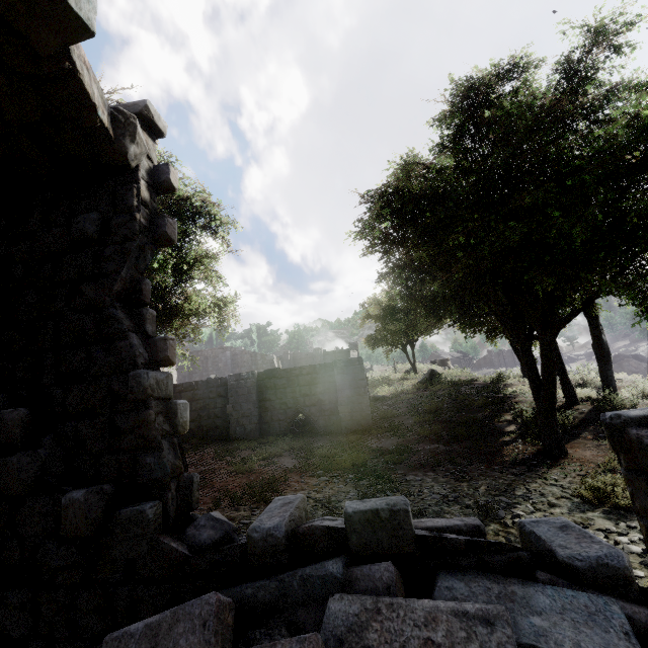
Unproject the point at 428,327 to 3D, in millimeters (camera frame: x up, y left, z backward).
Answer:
(-321, -9501, -29375)

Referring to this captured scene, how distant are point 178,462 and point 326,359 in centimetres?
4125

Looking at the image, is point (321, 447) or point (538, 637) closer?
point (538, 637)

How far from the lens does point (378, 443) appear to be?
11469 millimetres

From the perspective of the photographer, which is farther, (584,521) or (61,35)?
(584,521)

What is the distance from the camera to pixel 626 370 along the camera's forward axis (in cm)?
4300

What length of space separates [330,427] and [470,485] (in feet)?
25.0

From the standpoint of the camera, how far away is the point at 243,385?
14.8m

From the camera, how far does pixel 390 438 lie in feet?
38.8

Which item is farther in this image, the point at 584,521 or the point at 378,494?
the point at 378,494

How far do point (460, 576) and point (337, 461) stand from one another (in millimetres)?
7356

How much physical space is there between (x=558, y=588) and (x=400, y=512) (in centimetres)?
111

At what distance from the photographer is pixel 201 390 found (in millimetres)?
15375

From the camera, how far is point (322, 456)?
10.6 metres

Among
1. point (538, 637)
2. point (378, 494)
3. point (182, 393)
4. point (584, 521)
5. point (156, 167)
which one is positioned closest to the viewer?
point (538, 637)

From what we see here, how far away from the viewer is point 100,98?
3596mm

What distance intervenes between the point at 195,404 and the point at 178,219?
345 inches

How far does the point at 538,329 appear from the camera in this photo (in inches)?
321

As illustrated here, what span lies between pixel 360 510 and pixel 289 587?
759 mm

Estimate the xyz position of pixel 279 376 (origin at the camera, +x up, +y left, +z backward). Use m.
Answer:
(-2.42, 2.05, -15.05)

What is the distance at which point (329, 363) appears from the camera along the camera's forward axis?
1488 centimetres

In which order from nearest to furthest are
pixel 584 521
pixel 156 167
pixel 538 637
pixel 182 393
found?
1. pixel 538 637
2. pixel 156 167
3. pixel 584 521
4. pixel 182 393

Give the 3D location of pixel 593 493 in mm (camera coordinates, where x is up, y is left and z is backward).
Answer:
(-3134, -4987, -5988)
